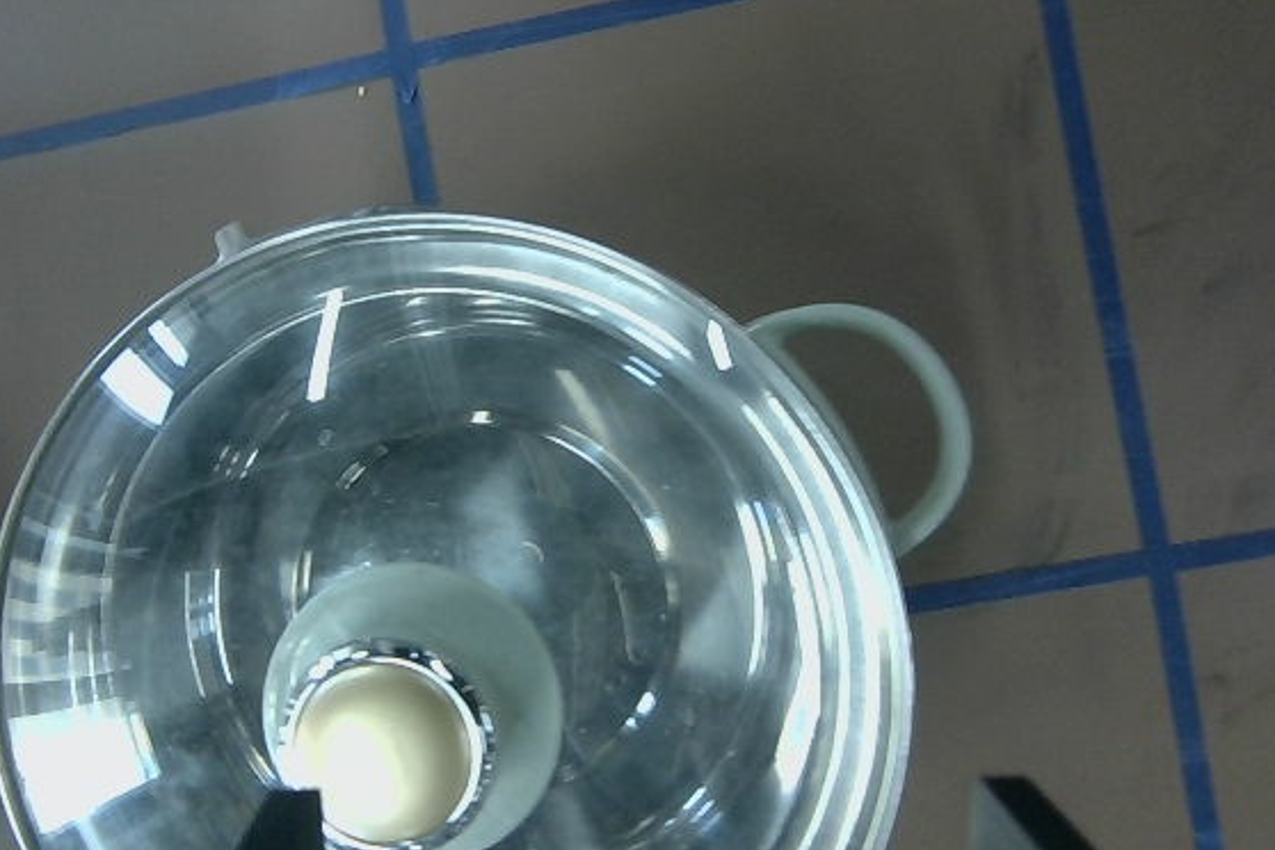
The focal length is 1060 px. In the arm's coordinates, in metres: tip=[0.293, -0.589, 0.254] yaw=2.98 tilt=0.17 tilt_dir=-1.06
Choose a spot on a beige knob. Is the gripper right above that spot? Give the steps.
Beige knob: pixel (385, 741)
Spot straight below the gripper: (658, 623)
Gap right in the image ≈ -0.057 m
Gap up in the image ≈ -0.007 m
Image right, in the arm's axes = (cos(yaw), sin(yaw)) = (cos(2.98), sin(2.98)) = (-0.987, 0.161)
Image up, in the arm's axes = (-sin(yaw), cos(yaw)) = (-0.161, -0.987)
Move = gap right × image right + gap up × image up = -0.057 × (-0.987, 0.161) + (-0.007) × (-0.161, -0.987) = (0.057, -0.002) m
Target = tip + move = (0.293, -0.589) + (0.057, -0.002) = (0.350, -0.591) m
Length of the move = √(0.057² + (-0.002)²) = 0.057 m
Lined up (within 0.02 m)? 0.057 ≥ 0.02, so no
